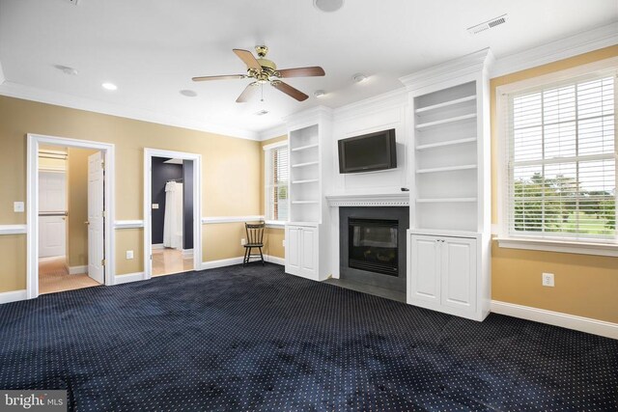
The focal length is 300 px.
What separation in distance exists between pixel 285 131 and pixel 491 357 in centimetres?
477

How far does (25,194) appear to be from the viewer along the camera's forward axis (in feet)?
12.8

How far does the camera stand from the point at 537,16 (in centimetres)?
250

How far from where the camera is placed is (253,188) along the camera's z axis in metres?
6.39

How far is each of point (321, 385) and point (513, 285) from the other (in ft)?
7.92

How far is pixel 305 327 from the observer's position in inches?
118

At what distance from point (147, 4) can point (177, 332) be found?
2.83 m

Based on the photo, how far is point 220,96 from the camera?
425 cm

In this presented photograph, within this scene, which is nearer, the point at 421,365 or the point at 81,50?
the point at 421,365

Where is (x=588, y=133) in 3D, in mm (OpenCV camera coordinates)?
(2622, -679, 2818)

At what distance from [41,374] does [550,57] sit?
5119 millimetres

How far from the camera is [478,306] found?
3.09m

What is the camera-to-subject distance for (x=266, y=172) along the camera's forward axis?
6.38m

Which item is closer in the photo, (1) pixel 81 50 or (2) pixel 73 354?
(2) pixel 73 354

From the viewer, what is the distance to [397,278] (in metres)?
4.17

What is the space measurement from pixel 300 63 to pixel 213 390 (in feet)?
10.3

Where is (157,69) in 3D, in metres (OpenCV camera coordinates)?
(-1.72, -1.55, 3.42)

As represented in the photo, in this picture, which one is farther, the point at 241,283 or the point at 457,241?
the point at 241,283

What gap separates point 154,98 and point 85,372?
3.55 m

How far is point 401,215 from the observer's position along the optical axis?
413 centimetres

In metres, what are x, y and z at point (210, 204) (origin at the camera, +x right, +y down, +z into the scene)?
(-1.86, -0.04, 5.71)

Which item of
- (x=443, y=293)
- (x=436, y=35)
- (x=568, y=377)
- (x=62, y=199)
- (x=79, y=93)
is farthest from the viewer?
(x=62, y=199)

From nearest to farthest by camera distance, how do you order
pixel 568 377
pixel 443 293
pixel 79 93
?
pixel 568 377 < pixel 443 293 < pixel 79 93
